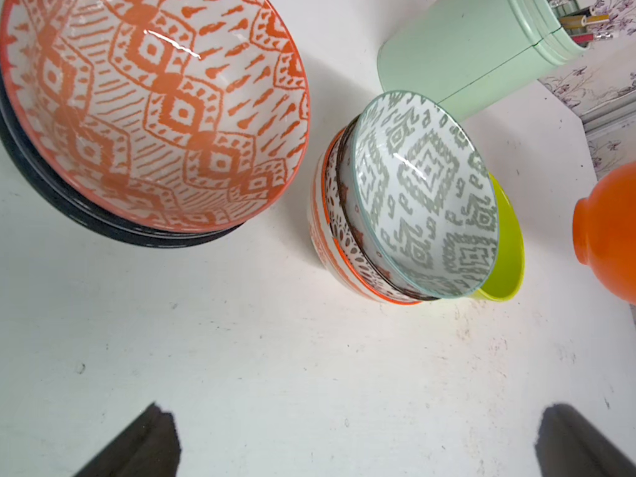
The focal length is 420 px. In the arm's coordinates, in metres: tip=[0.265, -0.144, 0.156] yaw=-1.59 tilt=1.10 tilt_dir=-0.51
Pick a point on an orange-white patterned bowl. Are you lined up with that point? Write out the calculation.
Orange-white patterned bowl: pixel (154, 76)
Where the gripper would land if lowered vertically: (143, 412)
Error right in the image ≈ -0.037 m (as if seen from straight overhead; perspective puts the point's pixel right of the landing spot)
Error up in the image ≈ 0.137 m
Image right, in the arm's axes = (cos(yaw), sin(yaw)) = (cos(-1.59), sin(-1.59)) = (-0.019, -1.000)
Image up, in the arm's axes = (-sin(yaw), cos(yaw)) = (1.000, -0.019)
Move = error right × image right + error up × image up = -0.037 × (-0.019, -1.000) + 0.137 × (1.000, -0.019) = (0.138, 0.034) m
New position = tip + move = (0.265, -0.144) + (0.138, 0.034) = (0.403, -0.110) m
Length of the move = √(0.138² + 0.034²) = 0.142 m
Lined up (within 0.02 m)? 0.142 ≥ 0.02, so no
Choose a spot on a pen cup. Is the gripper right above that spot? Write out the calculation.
Pen cup: pixel (488, 40)
Where the gripper would land if lowered vertically: (143, 412)
Error right in the image ≈ 0.171 m
Error up in the image ≈ 0.242 m
Image right, in the arm's axes = (cos(yaw), sin(yaw)) = (cos(-1.59), sin(-1.59)) = (-0.019, -1.000)
Image up, in the arm's axes = (-sin(yaw), cos(yaw)) = (1.000, -0.019)
Move = error right × image right + error up × image up = 0.171 × (-0.019, -1.000) + 0.242 × (1.000, -0.019) = (0.239, -0.176) m
New position = tip + move = (0.265, -0.144) + (0.239, -0.176) = (0.504, -0.320) m
Length of the move = √(0.239² + (-0.176)²) = 0.297 m
Lined up (within 0.02 m)? 0.297 ≥ 0.02, so no
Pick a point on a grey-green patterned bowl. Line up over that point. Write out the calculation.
Grey-green patterned bowl: pixel (421, 178)
Where the gripper would land if lowered vertically: (143, 412)
Error right in the image ≈ 0.139 m
Error up in the image ≈ 0.137 m
Image right, in the arm's axes = (cos(yaw), sin(yaw)) = (cos(-1.59), sin(-1.59)) = (-0.019, -1.000)
Image up, in the arm's axes = (-sin(yaw), cos(yaw)) = (1.000, -0.019)
Move = error right × image right + error up × image up = 0.139 × (-0.019, -1.000) + 0.137 × (1.000, -0.019) = (0.134, -0.142) m
New position = tip + move = (0.265, -0.144) + (0.134, -0.142) = (0.399, -0.286) m
Length of the move = √(0.134² + (-0.142)²) = 0.195 m
Already lined up (within 0.02 m)? 0.195 ≥ 0.02, so no
